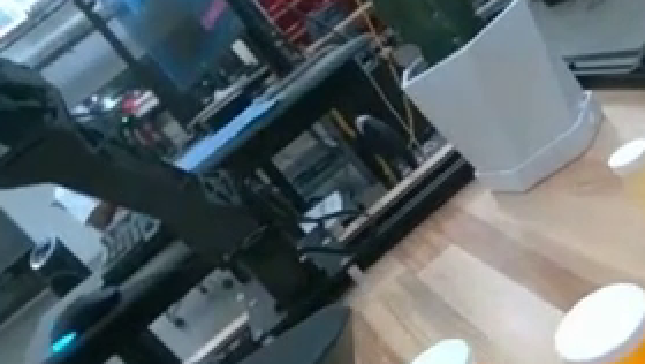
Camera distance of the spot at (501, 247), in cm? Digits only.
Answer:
59.4
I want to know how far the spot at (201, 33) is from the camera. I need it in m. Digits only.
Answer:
1.340
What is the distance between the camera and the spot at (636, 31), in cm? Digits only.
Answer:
361.0
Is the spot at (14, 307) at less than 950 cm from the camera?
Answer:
Yes.
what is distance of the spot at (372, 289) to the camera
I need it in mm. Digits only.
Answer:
713
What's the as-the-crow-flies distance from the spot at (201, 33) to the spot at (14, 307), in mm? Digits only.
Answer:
3615
